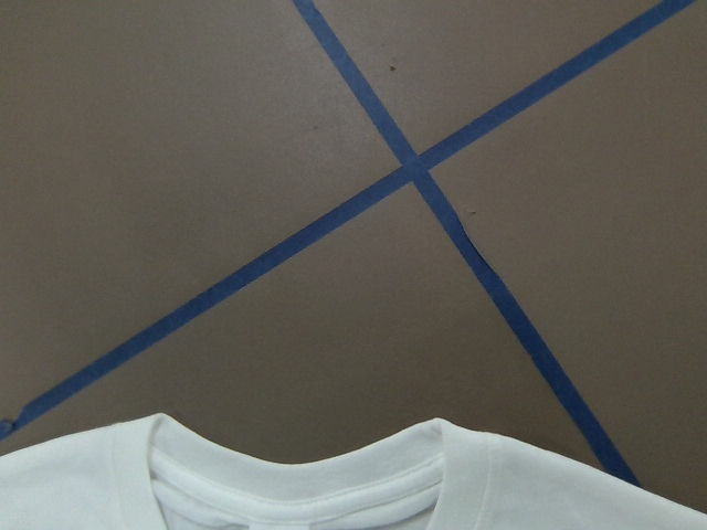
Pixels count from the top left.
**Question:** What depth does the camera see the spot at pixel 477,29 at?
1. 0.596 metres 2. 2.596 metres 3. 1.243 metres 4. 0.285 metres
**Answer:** 4

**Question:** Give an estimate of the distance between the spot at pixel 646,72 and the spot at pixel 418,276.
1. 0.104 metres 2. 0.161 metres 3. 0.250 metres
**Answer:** 2

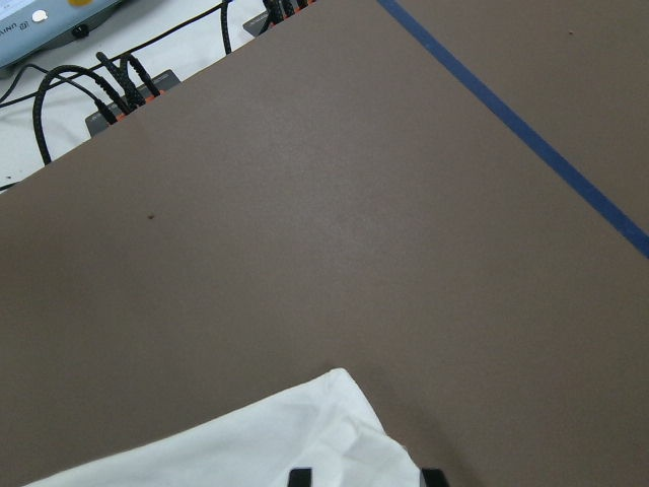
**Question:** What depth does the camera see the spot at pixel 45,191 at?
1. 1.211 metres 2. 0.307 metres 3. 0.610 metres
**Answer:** 2

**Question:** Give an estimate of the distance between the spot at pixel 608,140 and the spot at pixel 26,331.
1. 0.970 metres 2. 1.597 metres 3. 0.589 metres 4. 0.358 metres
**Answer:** 4

